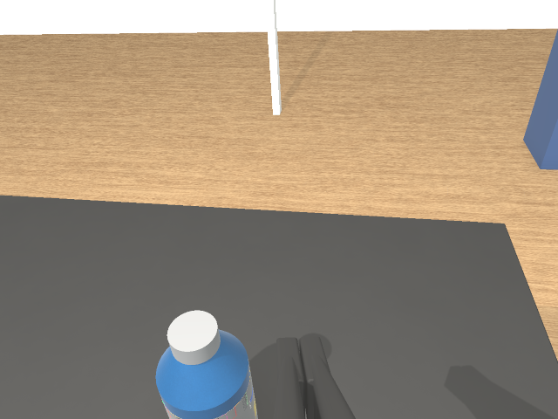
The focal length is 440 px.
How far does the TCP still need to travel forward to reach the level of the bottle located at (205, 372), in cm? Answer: 9.0
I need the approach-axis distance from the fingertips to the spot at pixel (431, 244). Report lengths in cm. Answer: 31.8
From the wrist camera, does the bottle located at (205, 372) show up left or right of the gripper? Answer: left
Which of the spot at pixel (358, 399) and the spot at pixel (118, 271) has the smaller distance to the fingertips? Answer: spot at pixel (358, 399)
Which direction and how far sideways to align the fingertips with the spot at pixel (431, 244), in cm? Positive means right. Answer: +17.1
